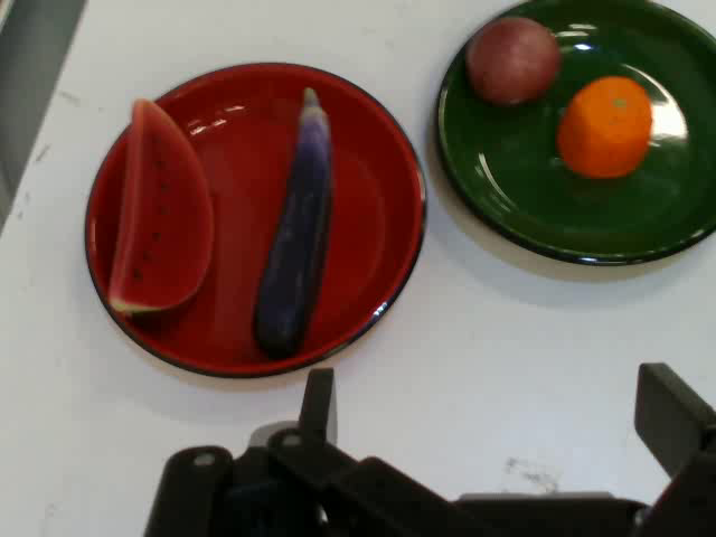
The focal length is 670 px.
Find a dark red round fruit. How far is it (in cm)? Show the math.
Pixel: (512, 55)
Opposite edges: (469, 72), (558, 47)
Size in pixels = √((558 - 469)² + (72 - 47)²) = 92 px
True size ≈ 6.4 cm
Distance from the camera = focal length × true size / size in pixels = 670 × 6.4 / 92 = 46.6 cm
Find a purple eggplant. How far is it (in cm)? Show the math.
Pixel: (289, 285)
Opposite edges: (273, 356), (328, 124)
Size in pixels = √((328 - 273)² + (356 - 124)²) = 238 px
True size ≈ 17.6 cm
Distance from the camera = focal length × true size / size in pixels = 670 × 17.6 / 238 = 49.5 cm
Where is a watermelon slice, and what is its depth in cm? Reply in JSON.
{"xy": [165, 239], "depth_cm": 45.3}
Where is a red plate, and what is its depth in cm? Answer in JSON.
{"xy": [237, 112], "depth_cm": 53.8}
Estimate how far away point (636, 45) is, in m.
0.521
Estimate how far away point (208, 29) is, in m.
0.582
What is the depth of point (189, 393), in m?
0.468
